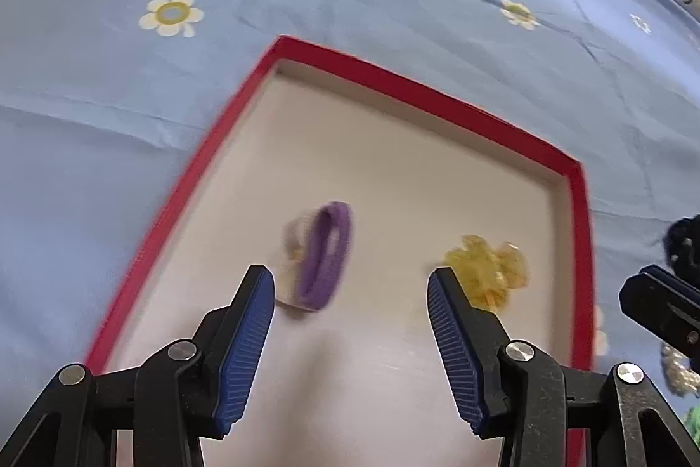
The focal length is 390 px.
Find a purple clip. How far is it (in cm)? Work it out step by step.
Pixel: (328, 242)
Edges: (316, 310), (331, 202)
Size in the image = √((331 − 316)² + (310 − 202)²) = 109 px
Actual size ≈ 4.9 cm
Depth = focal length × actual size ÷ size in the image = 390 × 4.9 ÷ 109 = 17.5 cm
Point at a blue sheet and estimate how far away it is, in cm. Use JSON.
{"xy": [25, 144], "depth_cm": 16.4}
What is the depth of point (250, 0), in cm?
26.1
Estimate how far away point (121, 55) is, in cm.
21.1
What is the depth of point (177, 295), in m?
0.155
